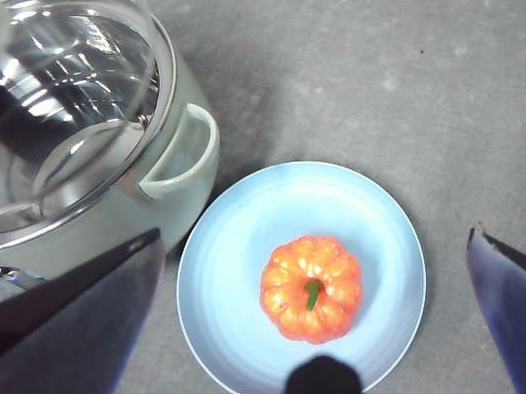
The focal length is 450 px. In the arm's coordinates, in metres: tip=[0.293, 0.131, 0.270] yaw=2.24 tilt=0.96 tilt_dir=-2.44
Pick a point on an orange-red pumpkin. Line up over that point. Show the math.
Orange-red pumpkin: at (311, 287)
Going straight down, the gripper lands at: (330, 371)
Error right in the image: about -0.011 m
Error up in the image: about 0.046 m
Image right, in the arm's axes = (cos(yaw), sin(yaw)) = (cos(2.24), sin(2.24)) = (-0.620, 0.784)
Image up, in the arm's axes = (-sin(yaw), cos(yaw)) = (-0.784, -0.620)
Move = error right * image right + error up * image up = -0.011 * (-0.620, 0.784) + 0.046 * (-0.784, -0.620) = (-0.029, -0.037) m
New position = tip + move = (0.293, 0.131) + (-0.029, -0.037) = (0.264, 0.094) m
Distance to move = sqrt((-0.029)^2 + (-0.037)^2) = 0.047 m
Lined up to begin with (within 0.02 m)? 0.047 >= 0.02, so no
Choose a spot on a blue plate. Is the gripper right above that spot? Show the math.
Blue plate: at (238, 243)
Going straight down, the gripper lands at: (330, 371)
Error right in the image: about -0.080 m
Error up in the image: about 0.102 m
Image right, in the arm's axes = (cos(yaw), sin(yaw)) = (cos(2.24), sin(2.24)) = (-0.620, 0.784)
Image up, in the arm's axes = (-sin(yaw), cos(yaw)) = (-0.784, -0.620)
Move = error right * image right + error up * image up = -0.080 * (-0.620, 0.784) + 0.102 * (-0.784, -0.620) = (-0.030, -0.126) m
New position = tip + move = (0.293, 0.131) + (-0.030, -0.126) = (0.263, 0.005) m
Distance to move = sqrt((-0.030)^2 + (-0.126)^2) = 0.130 m
Lined up (within 0.02 m)? 0.130 >= 0.02, so no
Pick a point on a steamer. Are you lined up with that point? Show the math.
Steamer: at (179, 164)
Going straight down, the gripper lands at: (330, 371)
Error right in the image: about -0.108 m
Error up in the image: about 0.125 m
Image right, in the arm's axes = (cos(yaw), sin(yaw)) = (cos(2.24), sin(2.24)) = (-0.620, 0.784)
Image up, in the arm's axes = (-sin(yaw), cos(yaw)) = (-0.784, -0.620)
Move = error right * image right + error up * image up = -0.108 * (-0.620, 0.784) + 0.125 * (-0.784, -0.620) = (-0.031, -0.162) m
New position = tip + move = (0.293, 0.131) + (-0.031, -0.162) = (0.262, -0.031) m
Distance to move = sqrt((-0.031)^2 + (-0.162)^2) = 0.165 m
Lined up (within 0.02 m)? 0.165 >= 0.02, so no
